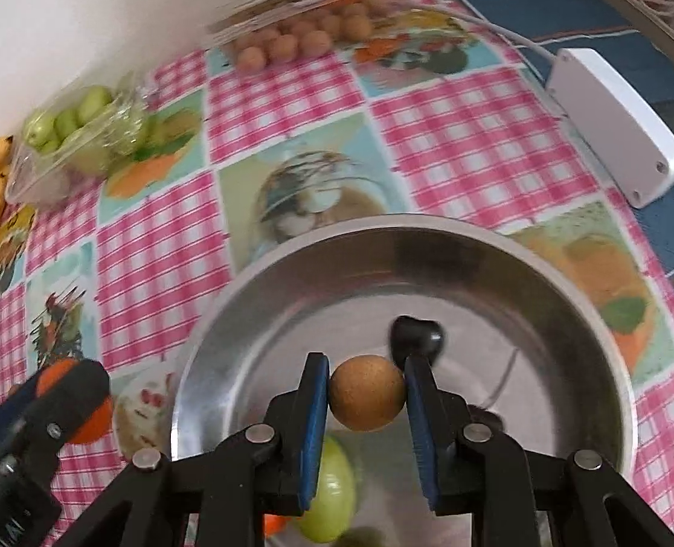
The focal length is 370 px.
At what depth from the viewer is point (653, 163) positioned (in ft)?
0.50

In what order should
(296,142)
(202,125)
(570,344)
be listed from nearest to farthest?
(570,344) → (296,142) → (202,125)

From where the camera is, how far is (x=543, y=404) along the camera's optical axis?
16.1 cm

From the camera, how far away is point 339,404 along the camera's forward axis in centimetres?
10.8

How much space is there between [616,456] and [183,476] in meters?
0.17

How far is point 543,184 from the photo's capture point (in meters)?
0.20

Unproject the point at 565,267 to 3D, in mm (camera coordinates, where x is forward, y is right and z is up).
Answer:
(184, 131, 3)

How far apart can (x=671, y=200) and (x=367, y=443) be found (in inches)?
10.20

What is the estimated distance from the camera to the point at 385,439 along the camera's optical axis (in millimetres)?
178

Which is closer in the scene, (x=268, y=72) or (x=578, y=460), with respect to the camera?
(x=578, y=460)

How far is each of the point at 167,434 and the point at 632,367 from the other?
25.8cm

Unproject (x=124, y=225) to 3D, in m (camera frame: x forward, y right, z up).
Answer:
(0.267, -0.175, 0.038)

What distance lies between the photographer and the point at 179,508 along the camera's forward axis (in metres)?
0.06

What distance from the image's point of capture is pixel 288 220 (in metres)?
0.23

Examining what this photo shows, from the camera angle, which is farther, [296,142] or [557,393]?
[296,142]

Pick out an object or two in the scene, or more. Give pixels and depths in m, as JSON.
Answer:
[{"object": "small brown fruit", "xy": [365, 392], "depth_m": 0.106}]

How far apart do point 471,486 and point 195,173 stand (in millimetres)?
270

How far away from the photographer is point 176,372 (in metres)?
0.18
